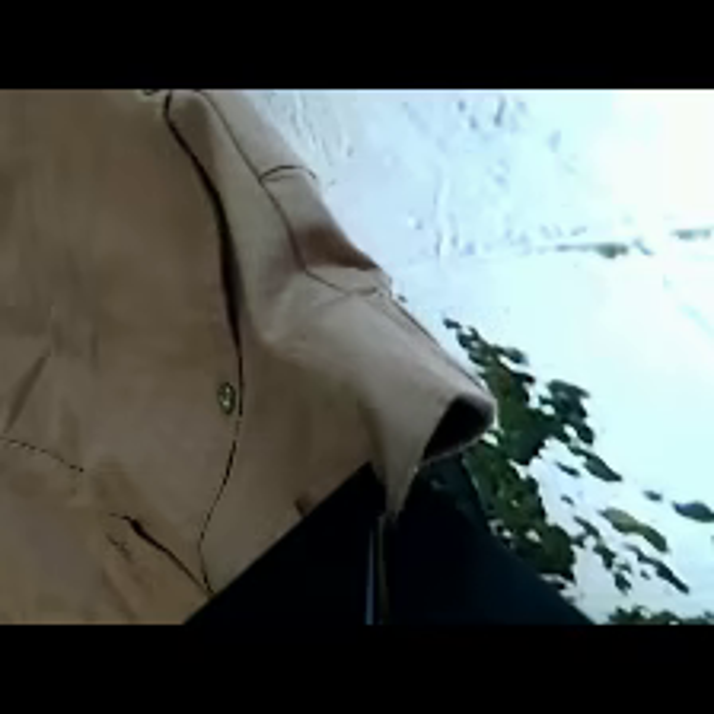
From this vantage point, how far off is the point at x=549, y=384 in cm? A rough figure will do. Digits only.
17
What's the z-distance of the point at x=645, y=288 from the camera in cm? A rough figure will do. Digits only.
15
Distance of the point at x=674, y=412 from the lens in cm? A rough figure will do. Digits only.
15
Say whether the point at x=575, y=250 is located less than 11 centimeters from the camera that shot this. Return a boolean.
False
